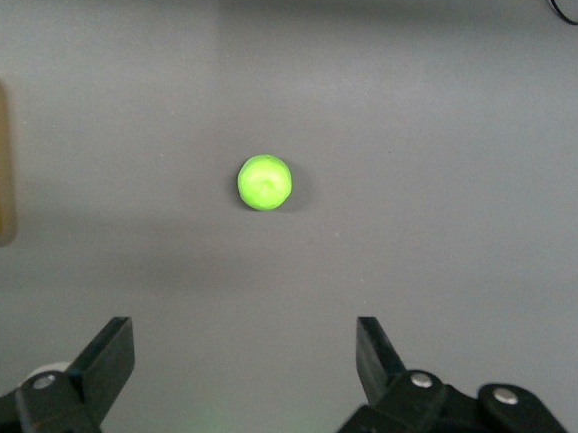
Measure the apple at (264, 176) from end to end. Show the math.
True span ~ 7.8 cm
Edge pixels: (264, 154), (264, 210)
Span in pixels = 210 - 154 = 56 px
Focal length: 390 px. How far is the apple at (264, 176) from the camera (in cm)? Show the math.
Depth = focal length * true span / span in pixels = 390 * 7.8 / 56 = 54.3 cm
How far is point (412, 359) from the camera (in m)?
0.646
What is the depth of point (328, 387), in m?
0.658
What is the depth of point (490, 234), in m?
0.603
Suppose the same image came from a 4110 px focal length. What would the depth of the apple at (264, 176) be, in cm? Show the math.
Depth = focal length * true span / span in pixels = 4110 * 7.8 / 56 = 572.5 cm
